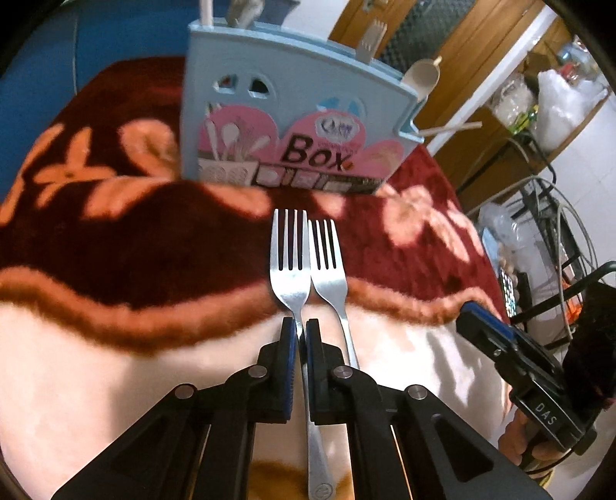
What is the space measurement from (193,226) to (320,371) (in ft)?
0.358

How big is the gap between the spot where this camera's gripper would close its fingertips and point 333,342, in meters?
0.022

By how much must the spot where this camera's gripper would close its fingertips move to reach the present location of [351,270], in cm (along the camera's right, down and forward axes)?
(3.4, -3.0, 3.3)

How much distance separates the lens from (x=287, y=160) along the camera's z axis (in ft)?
0.509

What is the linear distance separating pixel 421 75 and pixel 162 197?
9.12 inches

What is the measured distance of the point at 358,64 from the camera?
94mm

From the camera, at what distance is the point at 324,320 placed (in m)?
0.140

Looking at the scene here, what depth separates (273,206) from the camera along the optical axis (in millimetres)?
163

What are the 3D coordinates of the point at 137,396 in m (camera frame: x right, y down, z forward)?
(-0.082, 0.067, 0.083)

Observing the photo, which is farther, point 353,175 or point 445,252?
point 445,252

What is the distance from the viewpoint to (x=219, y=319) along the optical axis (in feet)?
0.388

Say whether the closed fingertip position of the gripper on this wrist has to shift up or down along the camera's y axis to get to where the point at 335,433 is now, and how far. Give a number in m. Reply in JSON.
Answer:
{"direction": "down", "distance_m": 0.062}

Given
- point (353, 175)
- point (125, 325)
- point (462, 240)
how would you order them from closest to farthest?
point (125, 325), point (353, 175), point (462, 240)

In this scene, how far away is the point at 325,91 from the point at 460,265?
0.739 ft

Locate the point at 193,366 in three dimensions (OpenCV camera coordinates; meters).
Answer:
(-0.055, 0.052, 0.103)

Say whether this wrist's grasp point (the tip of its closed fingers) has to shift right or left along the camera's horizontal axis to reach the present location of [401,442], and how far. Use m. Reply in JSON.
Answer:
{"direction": "right", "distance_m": 0.033}

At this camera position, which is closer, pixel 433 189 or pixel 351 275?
pixel 351 275

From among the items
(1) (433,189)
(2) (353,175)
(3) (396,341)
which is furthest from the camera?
(1) (433,189)

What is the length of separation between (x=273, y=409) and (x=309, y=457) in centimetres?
6.7

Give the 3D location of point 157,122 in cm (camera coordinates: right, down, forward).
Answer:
(-13.6, -13.2, 16.2)

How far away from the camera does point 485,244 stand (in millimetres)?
401

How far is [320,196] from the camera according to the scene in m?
0.188

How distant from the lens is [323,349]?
98mm

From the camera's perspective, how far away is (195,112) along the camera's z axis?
0.355 feet

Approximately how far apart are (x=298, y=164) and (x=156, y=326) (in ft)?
0.457

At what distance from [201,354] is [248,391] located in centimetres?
5.0

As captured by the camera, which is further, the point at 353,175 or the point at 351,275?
the point at 353,175
